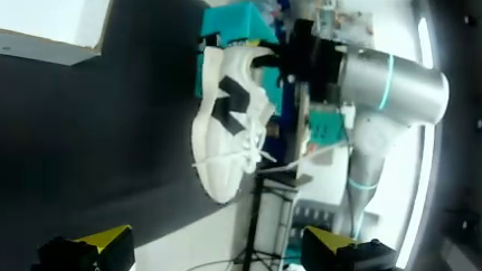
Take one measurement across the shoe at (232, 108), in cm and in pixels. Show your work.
Physical size ~ 26.7 cm
Endpoints: (230, 199), (234, 46)
Size in the image = sqrt((234 - 230)**2 + (199 - 46)**2) = 153 px
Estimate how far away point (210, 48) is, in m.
0.410
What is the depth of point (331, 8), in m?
2.849
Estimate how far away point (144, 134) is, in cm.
51.9
